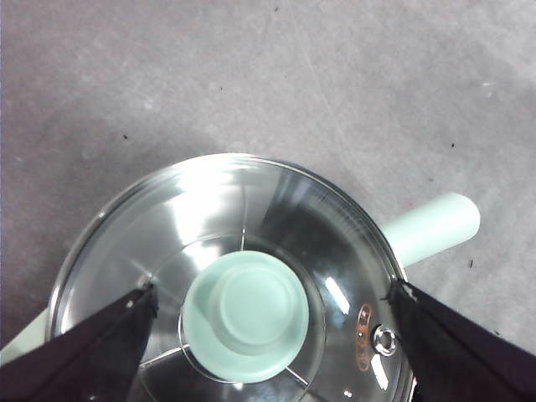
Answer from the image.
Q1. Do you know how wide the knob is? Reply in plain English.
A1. The real-world width of the knob is close to 0.048 m.

